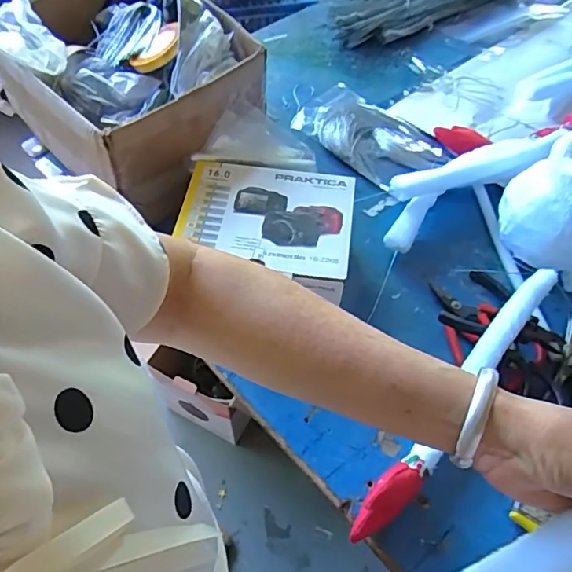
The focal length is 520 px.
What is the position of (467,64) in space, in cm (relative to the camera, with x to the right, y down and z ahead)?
(35.1, -42.9, 104.7)

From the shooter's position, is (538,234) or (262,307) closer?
(262,307)

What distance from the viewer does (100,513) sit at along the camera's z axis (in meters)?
0.20

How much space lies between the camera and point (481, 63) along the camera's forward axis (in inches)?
41.40

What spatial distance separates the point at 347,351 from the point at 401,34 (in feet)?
3.25

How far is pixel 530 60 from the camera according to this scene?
1.05 metres

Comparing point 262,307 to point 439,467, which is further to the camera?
point 439,467

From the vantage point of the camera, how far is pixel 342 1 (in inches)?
45.95

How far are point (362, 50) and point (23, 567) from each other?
1102 millimetres

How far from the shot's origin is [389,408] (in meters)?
0.31

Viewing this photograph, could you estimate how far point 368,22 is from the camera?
1.08 metres

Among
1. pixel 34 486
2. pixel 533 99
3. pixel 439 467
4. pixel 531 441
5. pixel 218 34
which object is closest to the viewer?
pixel 34 486

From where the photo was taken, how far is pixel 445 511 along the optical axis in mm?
570

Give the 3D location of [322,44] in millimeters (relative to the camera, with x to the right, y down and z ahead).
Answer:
(74, -499, 1108)

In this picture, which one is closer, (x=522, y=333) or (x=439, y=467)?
(x=439, y=467)

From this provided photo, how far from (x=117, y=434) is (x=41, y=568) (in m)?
0.06

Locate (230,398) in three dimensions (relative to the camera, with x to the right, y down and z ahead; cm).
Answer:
(-12.6, 25.6, 117.0)

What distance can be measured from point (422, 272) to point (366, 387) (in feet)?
1.61

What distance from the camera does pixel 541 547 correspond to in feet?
0.97

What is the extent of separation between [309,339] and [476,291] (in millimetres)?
505

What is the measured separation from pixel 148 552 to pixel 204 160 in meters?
0.59

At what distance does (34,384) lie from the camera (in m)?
0.20

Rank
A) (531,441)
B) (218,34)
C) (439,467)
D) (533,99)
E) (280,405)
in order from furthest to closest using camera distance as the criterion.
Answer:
(533,99), (218,34), (280,405), (439,467), (531,441)
